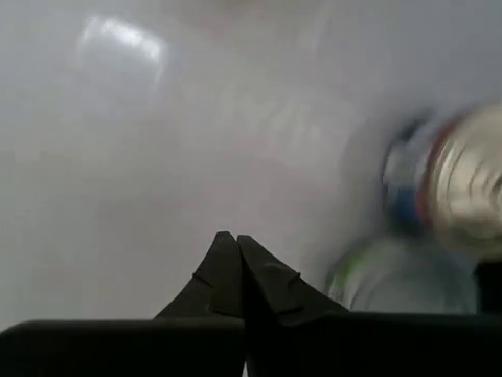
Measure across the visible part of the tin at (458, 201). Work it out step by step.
Real size ~ 7.7 cm
Opposite edges: (458, 116), (458, 248)
Size in the image = 248 - 116 = 132 px
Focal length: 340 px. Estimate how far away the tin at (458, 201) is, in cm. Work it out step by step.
Distance from the camera = focal length * real size / size in the image = 340 * 7.7 / 132 = 19.8 cm
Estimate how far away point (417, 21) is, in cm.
21.1
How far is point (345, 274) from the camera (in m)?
0.213
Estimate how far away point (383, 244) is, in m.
0.209
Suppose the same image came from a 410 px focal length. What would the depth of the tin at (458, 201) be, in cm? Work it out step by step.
Distance from the camera = focal length * real size / size in the image = 410 * 7.7 / 132 = 23.9 cm
